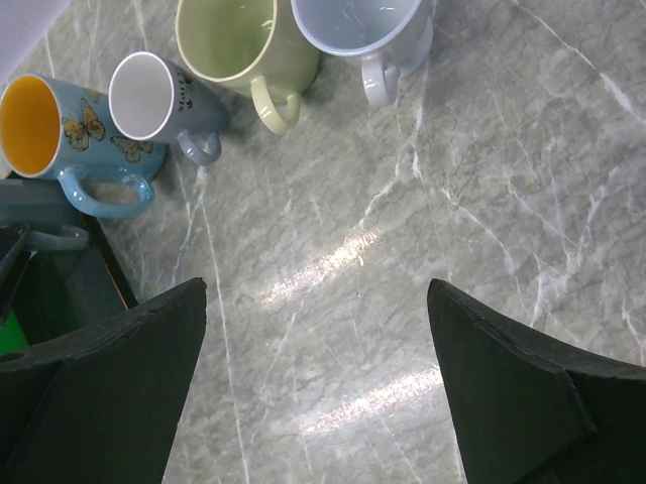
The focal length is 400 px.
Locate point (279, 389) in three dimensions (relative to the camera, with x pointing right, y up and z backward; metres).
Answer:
(-0.050, -0.147, -0.389)

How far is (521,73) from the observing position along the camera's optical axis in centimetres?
29.1

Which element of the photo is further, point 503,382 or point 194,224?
point 194,224

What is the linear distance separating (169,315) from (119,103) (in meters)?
0.281

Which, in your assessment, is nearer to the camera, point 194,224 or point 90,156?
point 90,156

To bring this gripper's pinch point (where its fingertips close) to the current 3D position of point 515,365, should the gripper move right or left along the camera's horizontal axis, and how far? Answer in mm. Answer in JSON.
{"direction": "right", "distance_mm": 42}

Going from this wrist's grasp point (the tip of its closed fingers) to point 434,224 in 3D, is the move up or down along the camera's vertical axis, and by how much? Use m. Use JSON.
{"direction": "up", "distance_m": 0.031}

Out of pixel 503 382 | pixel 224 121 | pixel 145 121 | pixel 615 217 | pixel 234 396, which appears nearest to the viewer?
pixel 503 382

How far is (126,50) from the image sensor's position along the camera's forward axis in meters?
0.430

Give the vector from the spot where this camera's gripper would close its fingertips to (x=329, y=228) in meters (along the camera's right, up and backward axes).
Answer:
(0.004, 0.029, -0.207)

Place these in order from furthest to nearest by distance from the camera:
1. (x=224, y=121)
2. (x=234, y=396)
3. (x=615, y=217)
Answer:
(x=234, y=396) → (x=224, y=121) → (x=615, y=217)

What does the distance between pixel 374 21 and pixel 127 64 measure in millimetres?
200

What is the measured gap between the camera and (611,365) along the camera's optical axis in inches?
2.87

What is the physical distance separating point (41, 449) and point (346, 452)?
34.5 centimetres

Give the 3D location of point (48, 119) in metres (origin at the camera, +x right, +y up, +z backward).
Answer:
(-0.256, 0.110, -0.358)

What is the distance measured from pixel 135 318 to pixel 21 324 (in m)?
0.554

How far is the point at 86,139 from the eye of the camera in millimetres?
330

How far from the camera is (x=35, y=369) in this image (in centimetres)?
6.6

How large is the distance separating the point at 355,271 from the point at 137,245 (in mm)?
258

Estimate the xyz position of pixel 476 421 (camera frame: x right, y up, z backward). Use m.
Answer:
(0.037, -0.046, -0.100)

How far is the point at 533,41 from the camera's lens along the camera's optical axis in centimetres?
28.6

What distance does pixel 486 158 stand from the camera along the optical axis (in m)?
0.304

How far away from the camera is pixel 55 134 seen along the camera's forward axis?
36.0 centimetres

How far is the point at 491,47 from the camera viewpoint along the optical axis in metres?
0.297

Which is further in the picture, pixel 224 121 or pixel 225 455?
pixel 225 455

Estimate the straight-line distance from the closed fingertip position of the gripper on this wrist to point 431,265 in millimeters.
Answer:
197

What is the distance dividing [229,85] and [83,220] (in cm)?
28.6
